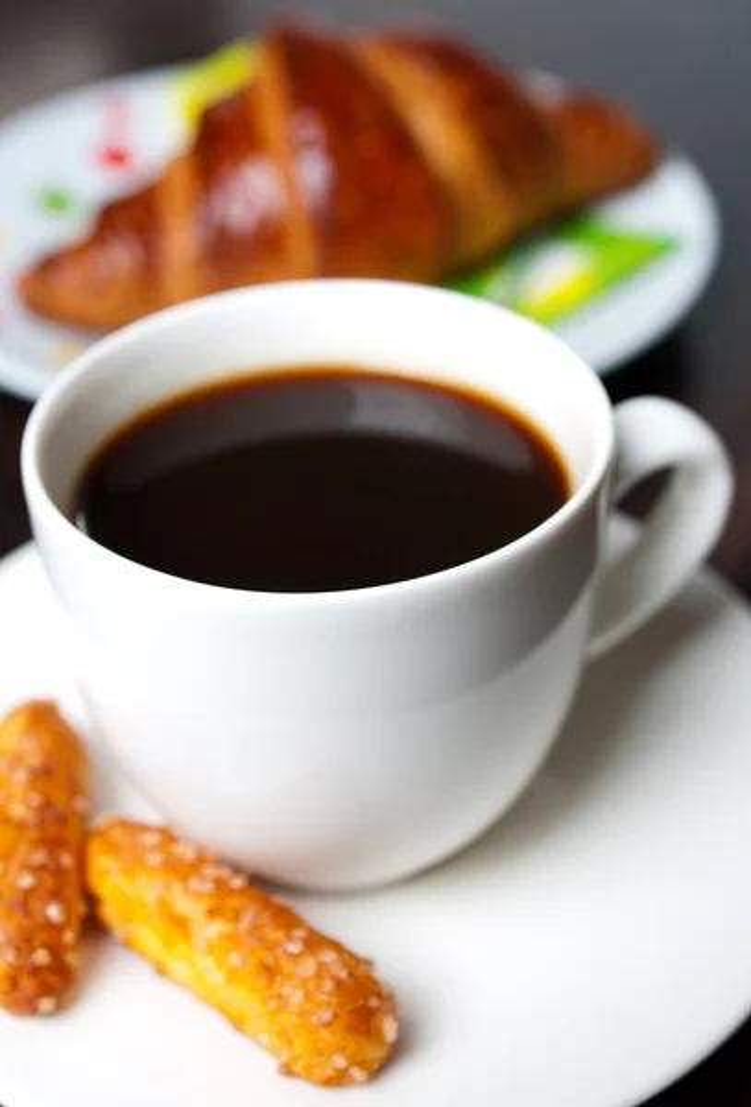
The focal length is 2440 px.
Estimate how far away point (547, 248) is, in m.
0.559
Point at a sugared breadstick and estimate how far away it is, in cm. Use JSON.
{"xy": [242, 952], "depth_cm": 32.9}
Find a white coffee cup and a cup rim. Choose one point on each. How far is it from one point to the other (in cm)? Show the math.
White coffee cup: pixel (366, 663), depth ~ 32.1 cm
Cup rim: pixel (298, 600), depth ~ 31.3 cm
Offset in the image plane ~ 1.2 cm
Depth offset = 32.1 - 31.3 = 0.8 cm
Straight-line distance = sqrt(offset in the image plane**2 + depth offset**2) = sqrt(1.2**2 + 0.8**2) = 1.4 cm
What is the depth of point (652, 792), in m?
0.365
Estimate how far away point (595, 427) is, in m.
0.348
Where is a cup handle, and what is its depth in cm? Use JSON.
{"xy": [667, 519], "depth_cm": 38.2}
